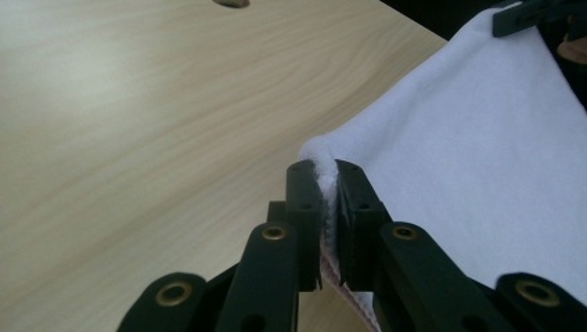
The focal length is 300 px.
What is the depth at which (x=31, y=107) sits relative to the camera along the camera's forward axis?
198mm

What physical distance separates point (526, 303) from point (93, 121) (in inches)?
9.48

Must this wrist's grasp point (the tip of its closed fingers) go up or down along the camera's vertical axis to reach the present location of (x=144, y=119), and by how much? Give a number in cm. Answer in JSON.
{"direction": "up", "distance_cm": 4.1}

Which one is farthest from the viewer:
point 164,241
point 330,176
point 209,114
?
point 209,114

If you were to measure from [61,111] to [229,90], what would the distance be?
0.120 meters

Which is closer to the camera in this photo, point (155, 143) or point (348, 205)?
point (348, 205)

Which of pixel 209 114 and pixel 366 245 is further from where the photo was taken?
pixel 209 114

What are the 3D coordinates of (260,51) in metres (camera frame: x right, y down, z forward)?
(-0.034, -0.118, 0.308)

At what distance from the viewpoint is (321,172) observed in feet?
0.343

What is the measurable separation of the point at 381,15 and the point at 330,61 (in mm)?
188

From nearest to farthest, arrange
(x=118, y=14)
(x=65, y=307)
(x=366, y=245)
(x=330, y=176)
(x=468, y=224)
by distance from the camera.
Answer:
(x=366, y=245) < (x=330, y=176) < (x=65, y=307) < (x=468, y=224) < (x=118, y=14)

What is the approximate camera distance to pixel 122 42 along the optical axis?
0.859 feet

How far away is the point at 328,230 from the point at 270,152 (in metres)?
0.141

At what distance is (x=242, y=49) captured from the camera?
0.995 feet

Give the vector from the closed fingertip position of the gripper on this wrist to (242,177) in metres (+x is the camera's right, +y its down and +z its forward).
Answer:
(-0.045, 0.000, 0.094)

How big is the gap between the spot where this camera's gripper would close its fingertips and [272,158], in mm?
115

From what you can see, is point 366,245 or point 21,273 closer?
point 366,245

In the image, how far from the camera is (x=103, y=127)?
0.203 meters

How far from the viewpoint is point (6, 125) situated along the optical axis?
18.6 cm

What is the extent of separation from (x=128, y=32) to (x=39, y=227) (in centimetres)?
19.5

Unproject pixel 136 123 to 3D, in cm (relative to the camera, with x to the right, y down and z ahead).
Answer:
(-11.2, -3.0, 21.2)

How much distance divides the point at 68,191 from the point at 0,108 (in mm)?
82

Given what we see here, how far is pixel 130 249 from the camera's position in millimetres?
161

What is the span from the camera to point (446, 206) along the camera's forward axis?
0.201 metres

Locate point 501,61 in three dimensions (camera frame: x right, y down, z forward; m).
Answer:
(0.199, -0.101, 0.286)

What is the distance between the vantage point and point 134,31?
276 millimetres

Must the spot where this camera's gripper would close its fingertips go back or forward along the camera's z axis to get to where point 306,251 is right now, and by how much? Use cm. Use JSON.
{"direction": "back", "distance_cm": 3.5}
